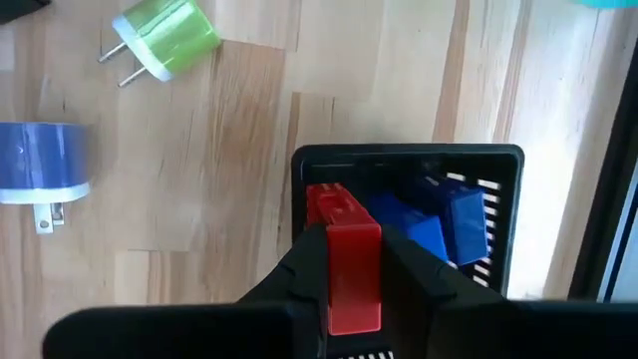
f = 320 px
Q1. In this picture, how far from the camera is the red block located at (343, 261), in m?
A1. About 0.086 meters from the camera.

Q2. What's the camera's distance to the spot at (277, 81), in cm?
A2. That's 17.8 centimeters.

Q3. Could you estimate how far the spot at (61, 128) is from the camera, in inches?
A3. The spot at (61, 128) sits about 5.5 inches away.

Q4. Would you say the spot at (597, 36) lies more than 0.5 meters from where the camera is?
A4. No.

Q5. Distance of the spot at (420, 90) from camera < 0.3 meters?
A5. Yes.

